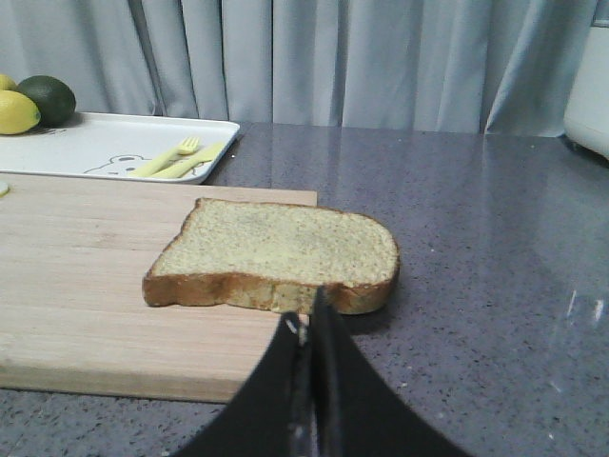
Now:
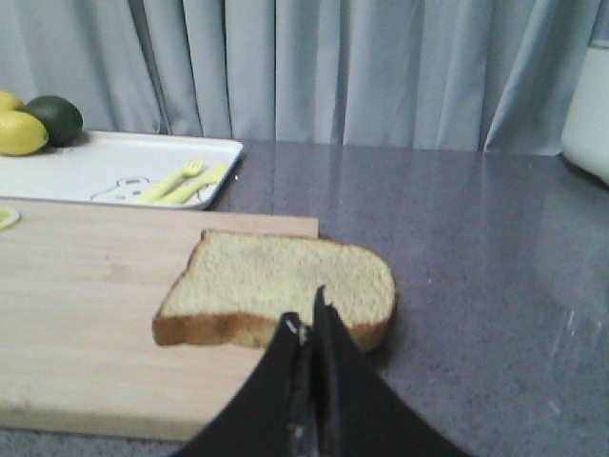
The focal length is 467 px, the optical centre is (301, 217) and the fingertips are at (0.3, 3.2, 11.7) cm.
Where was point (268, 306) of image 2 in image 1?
[265, 267]
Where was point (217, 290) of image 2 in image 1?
[211, 253]
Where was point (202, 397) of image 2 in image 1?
[195, 354]
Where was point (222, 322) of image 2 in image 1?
[216, 282]
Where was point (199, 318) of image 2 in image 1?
[192, 278]
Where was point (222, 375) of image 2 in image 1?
[216, 333]
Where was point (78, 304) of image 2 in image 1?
[66, 268]
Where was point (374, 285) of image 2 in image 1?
[375, 249]
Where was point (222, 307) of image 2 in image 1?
[216, 267]
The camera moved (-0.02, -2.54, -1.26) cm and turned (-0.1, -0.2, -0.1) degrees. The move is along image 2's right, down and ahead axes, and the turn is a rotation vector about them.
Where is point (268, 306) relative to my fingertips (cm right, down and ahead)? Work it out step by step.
Same point in image 1: (265, 267)
Lens distortion: small
Corrected for the turn = (265, 267) rotated by (0.1, 0.2, 0.1) degrees = (267, 266)
Parallax in y = 266 - 306 = -40 px
Pixels from centre = 266 - 217 = 49 px
Depth = (focal length * move down - pixels from centre * move ahead) / parallax = (467 * (-2.54) - 49 * (-1.26)) / (-40) = (-1186.18 - (-61.74)) / (-40) = -1124.44 / (-40) = 28.1 cm
Right of the camera = (x - centre x) * depth / focal length = (268 - 301) * 28.1 / 467 = -2.0 cm
Down from the camera = (y - centre y) * depth / focal length = (306 - 217) * 28.1 / 467 = 5.4 cm
From the fingertips = (right, down, depth) - fingertips = (-2.0, 5.4, 28.1) - (0.3, 3.2, 11.7) = (-2.3, 2.2, 16.4) cm
Is that point where the fingertips would close? no
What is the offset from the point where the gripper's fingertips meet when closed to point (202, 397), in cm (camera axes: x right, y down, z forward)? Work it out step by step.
Same point in image 1: (195, 354)
Lens distortion: small
Corrected for the turn = (195, 354) rotated by (0.1, 0.2, 0.1) degrees = (197, 353)
Parallax in y = 353 - 397 = -44 px
Pixels from centre = 353 - 217 = 136 px
Depth = (focal length * move down - pixels from centre * move ahead) / parallax = (467 * (-2.54) - 136 * (-1.26)) / (-44) = (-1186.18 - (-171.36)) / (-44) = -1014.82 / (-44) = 23.1 cm
Right of the camera = (x - centre x) * depth / focal length = (202 - 301) * 23.1 / 467 = -4.9 cm
Down from the camera = (y - centre y) * depth / focal length = (397 - 217) * 23.1 / 467 = 8.9 cm
From the fingertips = (right, down, depth) - fingertips = (-4.9, 8.9, 23.1) - (0.3, 3.2, 11.7) = (-5.2, 5.7, 11.4) cm
Is that point where the fingertips would close? no
